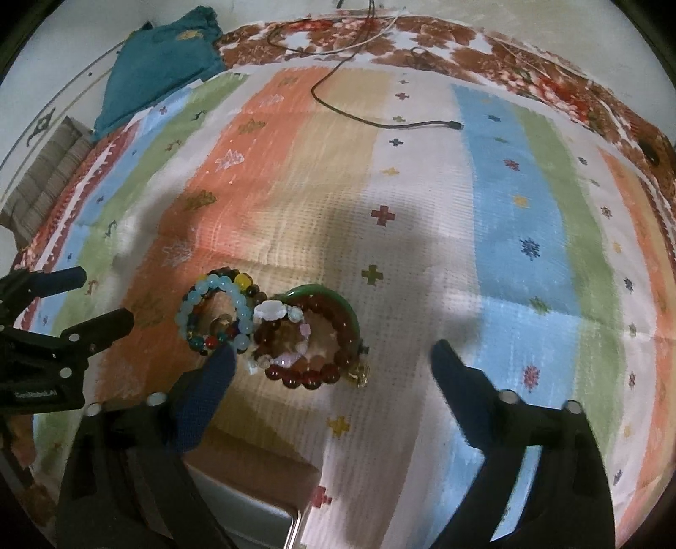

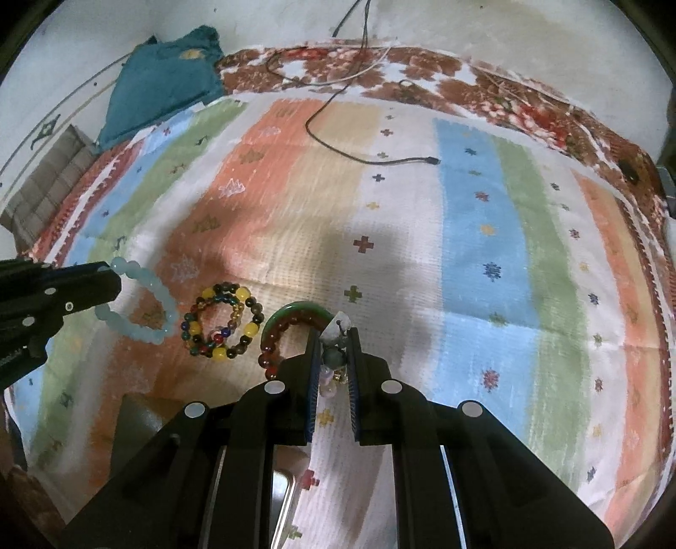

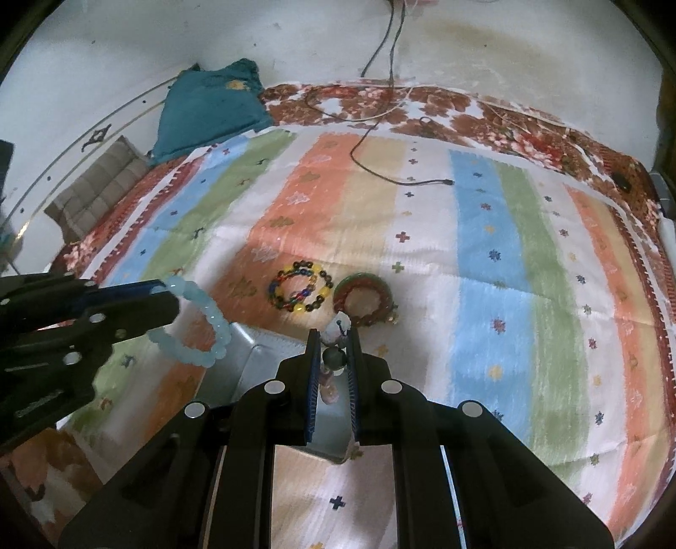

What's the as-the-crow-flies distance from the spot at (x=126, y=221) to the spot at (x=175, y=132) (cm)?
About 37.0 centimetres
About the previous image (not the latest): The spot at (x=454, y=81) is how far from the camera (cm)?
About 46.9 centimetres
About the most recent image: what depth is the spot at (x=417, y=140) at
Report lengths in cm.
About 55.5 centimetres
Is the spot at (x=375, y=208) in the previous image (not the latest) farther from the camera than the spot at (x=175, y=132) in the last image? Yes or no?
No
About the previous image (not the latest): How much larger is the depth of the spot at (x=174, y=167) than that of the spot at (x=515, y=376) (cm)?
About 16.3 centimetres
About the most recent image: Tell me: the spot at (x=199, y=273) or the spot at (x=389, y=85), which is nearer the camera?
The spot at (x=199, y=273)
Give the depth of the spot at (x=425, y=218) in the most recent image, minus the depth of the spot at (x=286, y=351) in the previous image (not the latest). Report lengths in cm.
17.1 centimetres
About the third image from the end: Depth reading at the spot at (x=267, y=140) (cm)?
About 27.8 centimetres
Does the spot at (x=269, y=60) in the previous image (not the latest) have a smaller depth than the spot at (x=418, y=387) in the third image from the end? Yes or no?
No
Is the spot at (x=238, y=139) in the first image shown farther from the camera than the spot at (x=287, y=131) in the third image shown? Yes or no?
No
